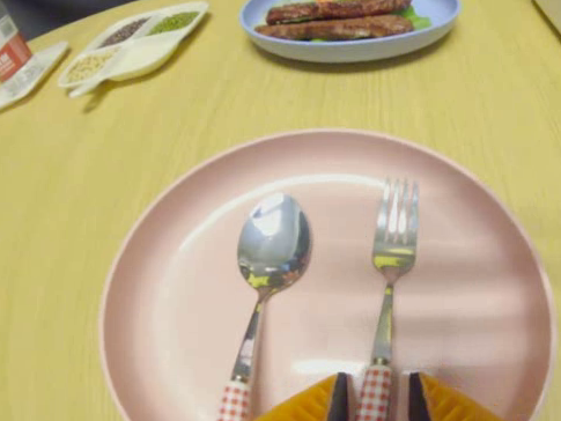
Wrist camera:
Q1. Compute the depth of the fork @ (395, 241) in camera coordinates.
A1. 173 mm

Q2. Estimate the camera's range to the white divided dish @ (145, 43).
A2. 336 mm

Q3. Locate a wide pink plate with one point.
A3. (475, 303)

